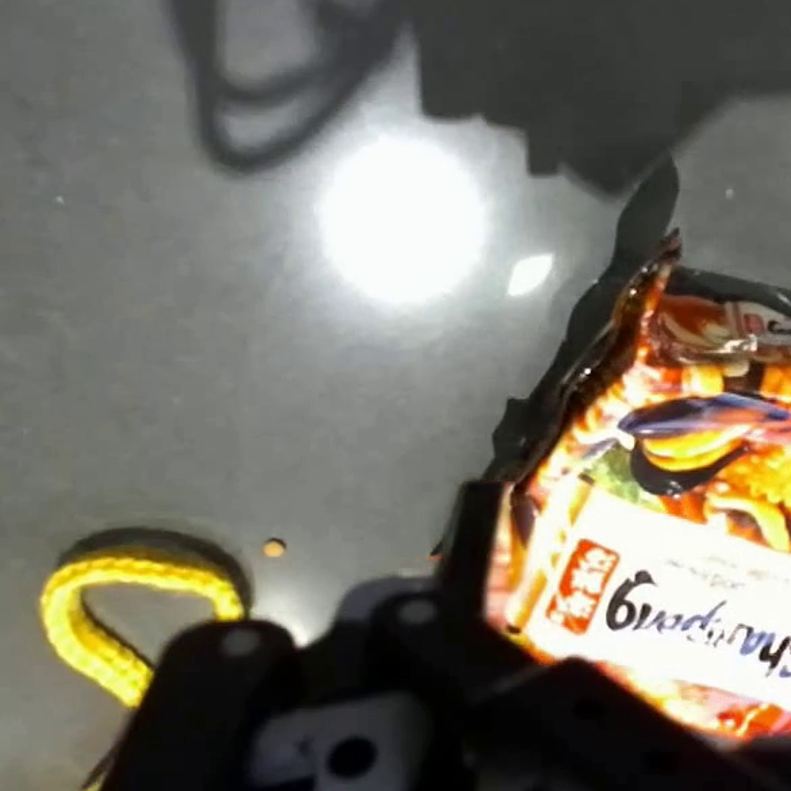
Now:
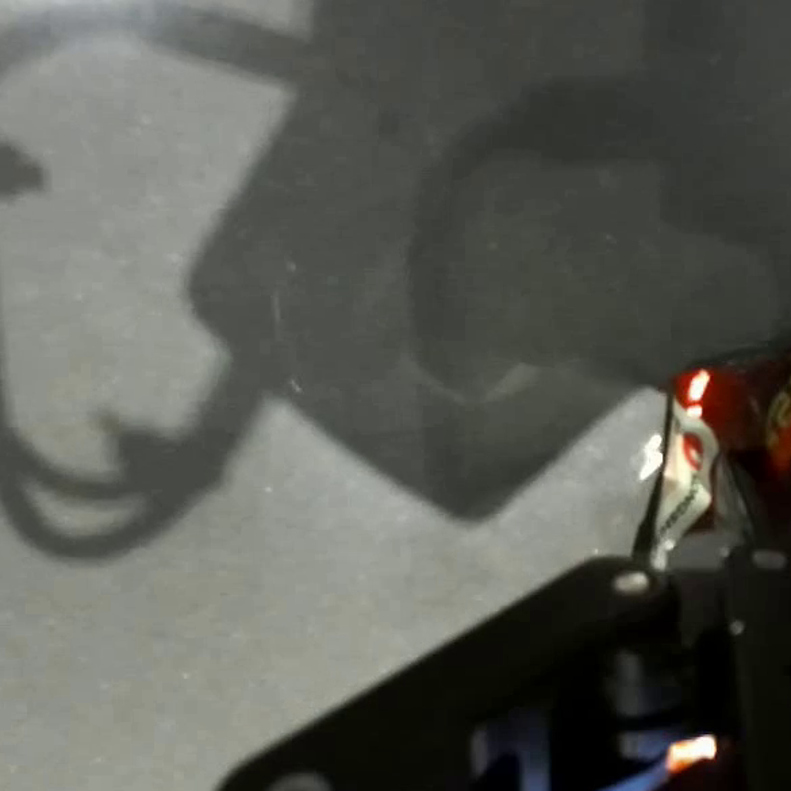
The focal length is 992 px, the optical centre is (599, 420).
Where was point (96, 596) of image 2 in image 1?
[130, 321]
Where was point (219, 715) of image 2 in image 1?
[190, 435]
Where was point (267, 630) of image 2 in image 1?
[245, 382]
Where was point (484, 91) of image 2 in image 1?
[512, 56]
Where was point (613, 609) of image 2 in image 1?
on the gripper
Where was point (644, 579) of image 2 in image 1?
on the gripper
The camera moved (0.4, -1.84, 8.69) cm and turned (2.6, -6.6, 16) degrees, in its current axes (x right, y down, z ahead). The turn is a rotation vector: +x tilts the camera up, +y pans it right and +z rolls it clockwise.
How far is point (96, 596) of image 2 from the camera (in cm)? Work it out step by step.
In image 1: (130, 321)
Lens distortion: small
Without the rotation = (130, 321) rotated by (-2.6, 6.6, -16) degrees = (260, 481)
Parallax in x = 260 - 96 = 164 px
Pixels from centre = 260 - 599 = -339 px
Depth = (focal length * move right - pixels from centre * move ahead) / parallax = (992 * 0.4 - (-339) * 8.69) / 164 = (396.8 - (-2945.91)) / 164 = 3342.71 / 164 = 20.4 cm
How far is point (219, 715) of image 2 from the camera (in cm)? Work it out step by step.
In image 1: (190, 435)
Lens distortion: small
Without the rotation = (190, 435) rotated by (-2.6, 6.6, -16) degrees = (341, 571)
Parallax in y = 571 - 715 = -144 px
Pixels from centre = 571 - 420 = 151 px
Depth = (focal length * move down - pixels from centre * move ahead) / parallax = (992 * (-1.84) - 151 * 8.69) / (-144) = (-1825.28 - 1312.19) / (-144) = -3137.47 / (-144) = 21.8 cm
